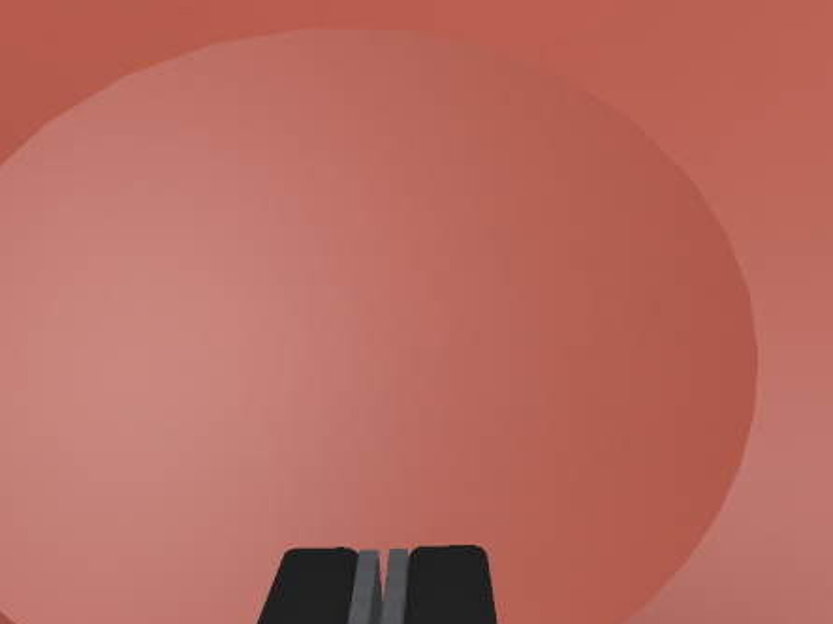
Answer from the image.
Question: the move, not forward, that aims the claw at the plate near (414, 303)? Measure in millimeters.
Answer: right by 4 millimeters, then up by 34 millimeters

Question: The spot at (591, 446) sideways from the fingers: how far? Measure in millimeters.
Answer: right by 21 millimeters

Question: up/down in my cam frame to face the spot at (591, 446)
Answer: up

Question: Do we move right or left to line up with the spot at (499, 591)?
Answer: right

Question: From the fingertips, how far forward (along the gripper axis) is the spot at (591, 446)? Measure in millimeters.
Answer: 5 millimeters

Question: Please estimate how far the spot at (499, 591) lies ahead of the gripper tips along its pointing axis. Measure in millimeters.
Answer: 6 millimeters

